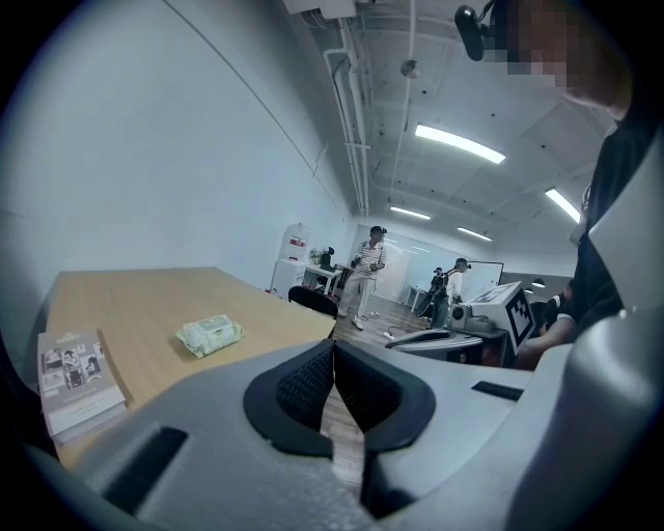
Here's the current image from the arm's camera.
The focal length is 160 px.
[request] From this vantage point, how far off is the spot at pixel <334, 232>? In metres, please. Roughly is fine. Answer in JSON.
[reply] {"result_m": 4.1}
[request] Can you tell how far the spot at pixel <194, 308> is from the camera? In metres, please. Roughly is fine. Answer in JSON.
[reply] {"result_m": 0.5}
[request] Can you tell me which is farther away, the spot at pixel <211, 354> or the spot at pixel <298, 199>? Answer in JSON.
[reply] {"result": "spot at pixel <298, 199>"}
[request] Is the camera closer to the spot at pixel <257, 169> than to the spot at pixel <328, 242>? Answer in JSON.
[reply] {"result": true}
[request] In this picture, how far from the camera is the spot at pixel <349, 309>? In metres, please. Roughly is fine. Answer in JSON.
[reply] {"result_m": 3.4}
